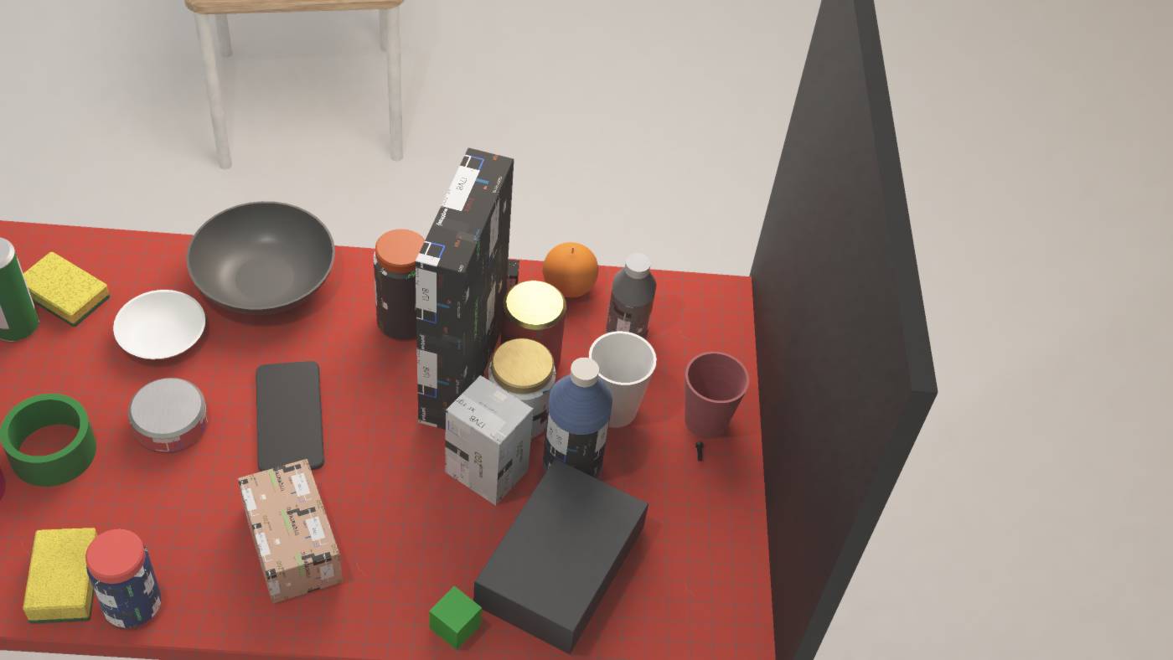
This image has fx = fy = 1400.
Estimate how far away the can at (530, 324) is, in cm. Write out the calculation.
Actual size ≈ 7.2 cm
Edges: (501, 321), (563, 328)
Size in pixels = √((563 − 501)² + (328 − 321)²) = 62 px
Depth = focal length × actual size / size in pixels = 1400 × 7.2 / 62 = 162.6 cm
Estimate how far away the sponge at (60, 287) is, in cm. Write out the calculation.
Actual size ≈ 9.8 cm
Edges: (30, 269), (95, 309)
Size in pixels = √((95 − 30)² + (309 − 269)²) = 76 px
Depth = focal length × actual size / size in pixels = 1400 × 9.8 / 76 = 180.5 cm
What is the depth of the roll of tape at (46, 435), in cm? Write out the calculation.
Actual size ≈ 10.5 cm
Edges: (31, 397), (65, 482)
Size in pixels = √((65 − 31)² + (482 − 397)²) = 92 px
Depth = focal length × actual size / size in pixels = 1400 × 10.5 / 92 = 159.8 cm
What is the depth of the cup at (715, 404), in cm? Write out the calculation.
Actual size ≈ 10.1 cm
Edges: (715, 437), (717, 351)
Size in pixels = √((717 − 715)² + (437 − 351)²) = 86 px
Depth = focal length × actual size / size in pixels = 1400 × 10.1 / 86 = 164.4 cm
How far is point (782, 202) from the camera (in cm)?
164.4
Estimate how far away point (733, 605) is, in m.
1.529
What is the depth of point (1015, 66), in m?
3.577
